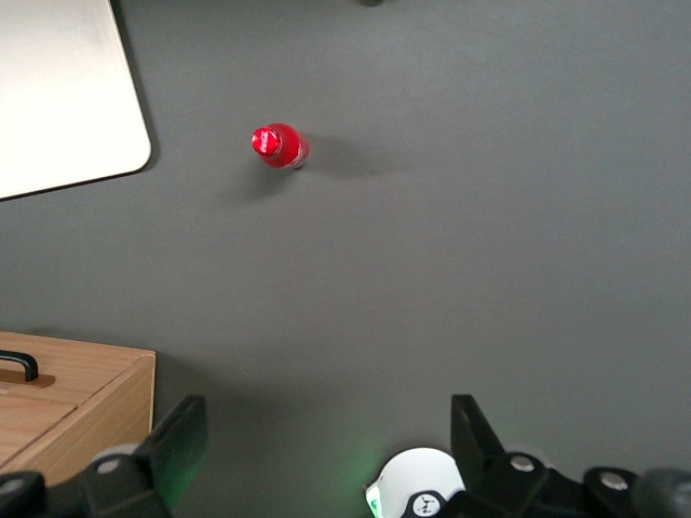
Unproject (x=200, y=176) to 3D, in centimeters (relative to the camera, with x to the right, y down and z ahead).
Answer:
(-21.7, -12.0, 60.0)

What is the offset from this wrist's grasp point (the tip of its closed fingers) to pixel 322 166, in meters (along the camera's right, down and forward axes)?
(-0.031, -0.188, 0.449)

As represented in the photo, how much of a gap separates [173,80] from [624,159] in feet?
2.169

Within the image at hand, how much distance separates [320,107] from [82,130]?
13.48 inches

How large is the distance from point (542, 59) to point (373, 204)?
1.029 ft

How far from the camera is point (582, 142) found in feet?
1.988

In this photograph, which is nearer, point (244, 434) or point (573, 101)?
point (573, 101)

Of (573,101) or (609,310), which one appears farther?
(609,310)

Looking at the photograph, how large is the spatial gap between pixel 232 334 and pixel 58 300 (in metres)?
0.270

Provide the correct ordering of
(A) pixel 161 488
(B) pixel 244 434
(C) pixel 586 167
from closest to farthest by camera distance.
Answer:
(A) pixel 161 488, (C) pixel 586 167, (B) pixel 244 434

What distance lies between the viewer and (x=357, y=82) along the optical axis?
1.911 ft

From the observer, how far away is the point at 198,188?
60.3 centimetres

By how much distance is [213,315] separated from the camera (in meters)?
0.642

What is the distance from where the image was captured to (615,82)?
59.0 cm

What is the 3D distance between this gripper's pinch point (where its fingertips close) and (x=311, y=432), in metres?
0.577

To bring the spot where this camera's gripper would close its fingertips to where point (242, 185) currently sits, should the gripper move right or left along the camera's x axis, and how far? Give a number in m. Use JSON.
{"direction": "left", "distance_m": 0.147}

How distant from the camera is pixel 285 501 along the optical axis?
2.312ft

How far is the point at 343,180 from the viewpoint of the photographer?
1.997 feet

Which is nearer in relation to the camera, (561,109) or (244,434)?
(561,109)

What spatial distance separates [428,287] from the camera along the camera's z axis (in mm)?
641

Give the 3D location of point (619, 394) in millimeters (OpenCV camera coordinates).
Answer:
(441, 222, 677)

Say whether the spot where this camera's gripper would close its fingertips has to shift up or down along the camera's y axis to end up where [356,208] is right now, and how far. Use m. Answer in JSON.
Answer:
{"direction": "up", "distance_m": 0.129}

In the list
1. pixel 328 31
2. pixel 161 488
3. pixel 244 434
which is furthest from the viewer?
pixel 244 434

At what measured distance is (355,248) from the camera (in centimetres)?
62.8

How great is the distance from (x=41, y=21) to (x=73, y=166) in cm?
19.4

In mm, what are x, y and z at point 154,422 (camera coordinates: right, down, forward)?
(-318, 265, 672)

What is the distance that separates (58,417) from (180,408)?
0.454 meters
